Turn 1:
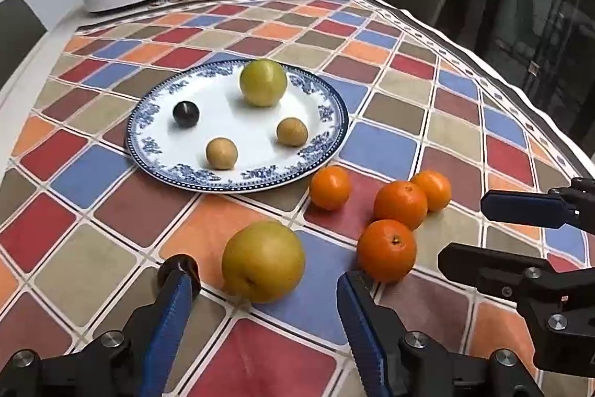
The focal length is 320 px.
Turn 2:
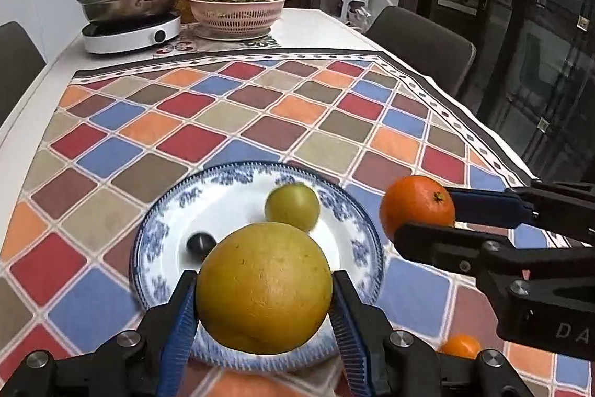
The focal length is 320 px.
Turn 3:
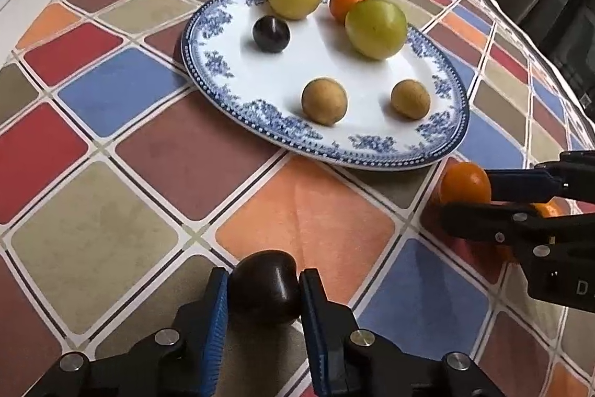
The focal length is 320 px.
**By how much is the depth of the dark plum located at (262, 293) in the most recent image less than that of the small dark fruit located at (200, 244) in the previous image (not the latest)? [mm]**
151 mm

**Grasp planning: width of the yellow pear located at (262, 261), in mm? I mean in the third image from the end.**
47 mm

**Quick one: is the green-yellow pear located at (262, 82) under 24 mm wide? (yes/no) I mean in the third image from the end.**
no

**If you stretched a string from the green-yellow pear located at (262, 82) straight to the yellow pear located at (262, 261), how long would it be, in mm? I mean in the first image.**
192 mm

